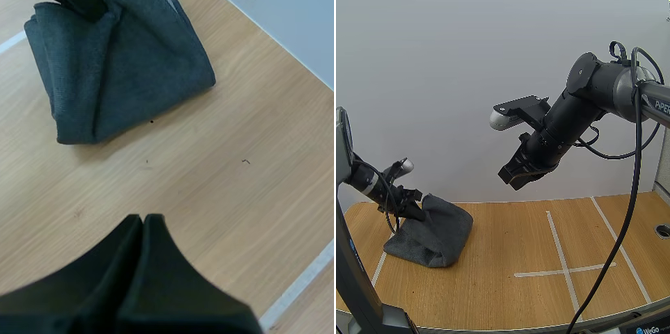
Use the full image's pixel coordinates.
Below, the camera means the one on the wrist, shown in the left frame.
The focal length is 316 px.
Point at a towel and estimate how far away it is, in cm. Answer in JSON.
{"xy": [122, 66], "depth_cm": 37.6}
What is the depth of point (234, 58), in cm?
40.7
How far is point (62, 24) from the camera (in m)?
0.334
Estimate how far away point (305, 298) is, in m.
0.315
